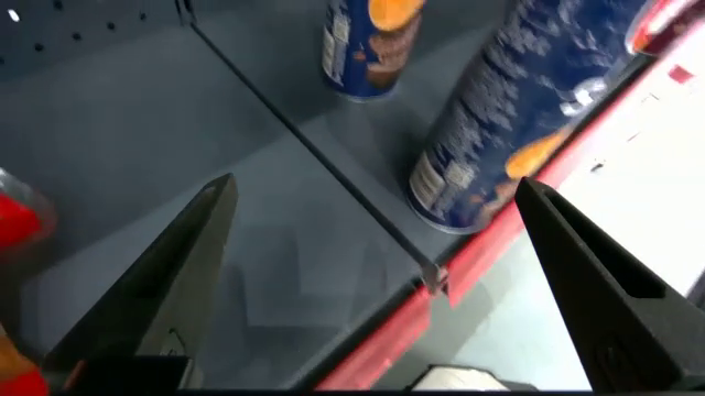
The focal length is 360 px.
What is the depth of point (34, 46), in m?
0.254
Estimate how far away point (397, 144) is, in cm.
27.6
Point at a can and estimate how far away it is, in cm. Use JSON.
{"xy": [370, 28], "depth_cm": 24.2}
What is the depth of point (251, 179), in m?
0.243
